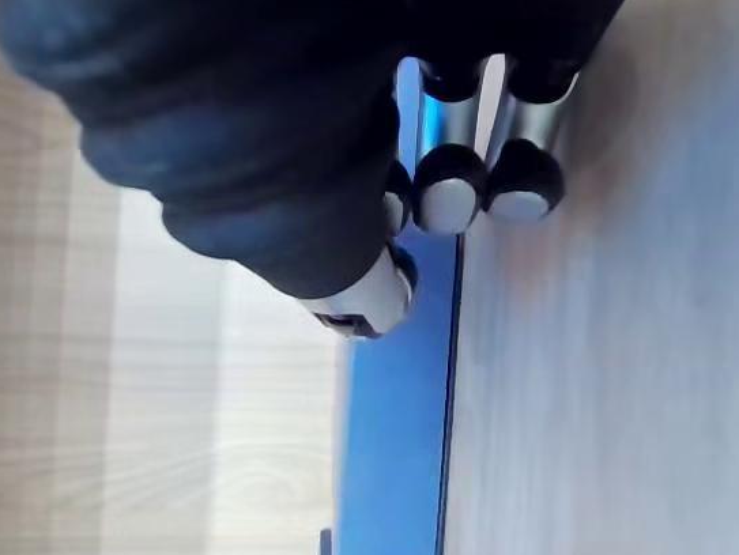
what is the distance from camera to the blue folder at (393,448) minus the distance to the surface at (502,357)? 0.030 m
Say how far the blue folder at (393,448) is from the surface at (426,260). 0.086 m
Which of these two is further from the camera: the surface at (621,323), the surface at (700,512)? The surface at (621,323)
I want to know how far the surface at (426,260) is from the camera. 0.188 m
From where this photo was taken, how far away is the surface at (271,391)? 0.386 m
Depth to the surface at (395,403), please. 0.183 m
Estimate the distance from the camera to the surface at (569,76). 0.099 m
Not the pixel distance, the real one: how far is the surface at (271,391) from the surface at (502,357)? 0.284 m
